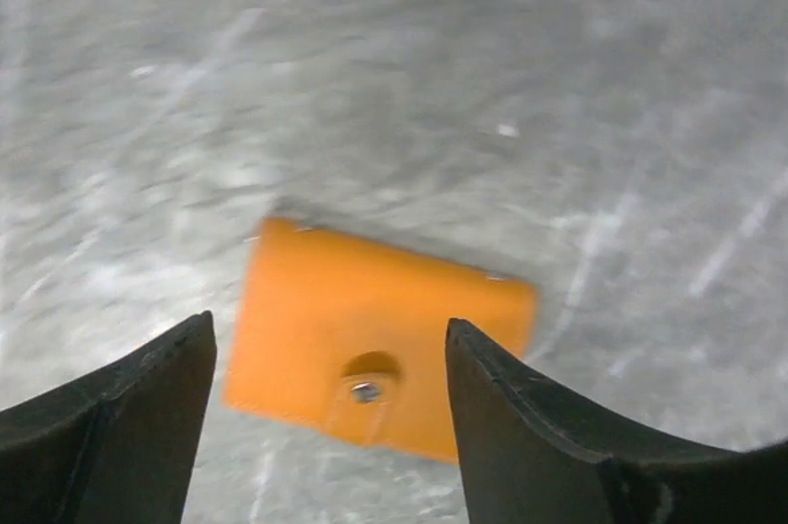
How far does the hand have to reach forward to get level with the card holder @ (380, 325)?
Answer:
Approx. 4.0 cm
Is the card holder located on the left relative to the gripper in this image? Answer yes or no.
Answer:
No
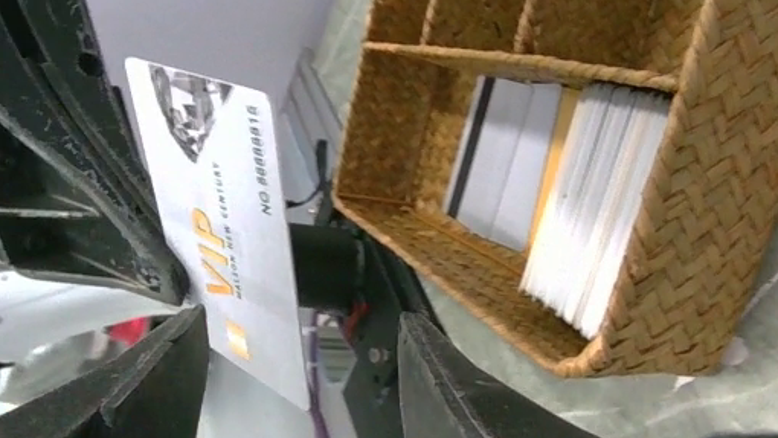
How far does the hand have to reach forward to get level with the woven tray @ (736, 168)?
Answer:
Approx. 6.8 cm
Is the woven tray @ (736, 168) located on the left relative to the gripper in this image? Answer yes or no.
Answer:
No
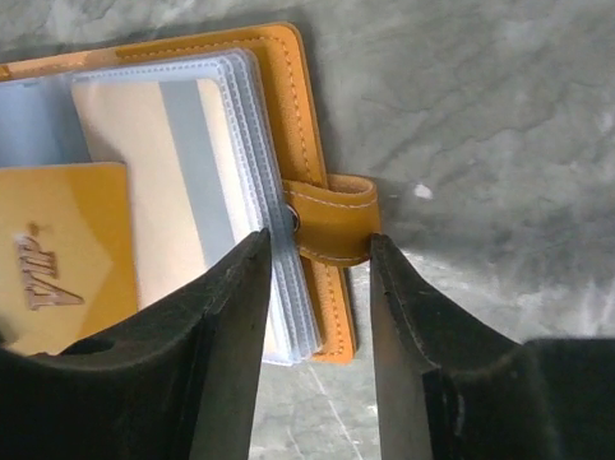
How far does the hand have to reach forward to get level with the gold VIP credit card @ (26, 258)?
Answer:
Approx. 0.5 cm
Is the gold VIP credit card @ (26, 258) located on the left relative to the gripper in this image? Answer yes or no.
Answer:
Yes
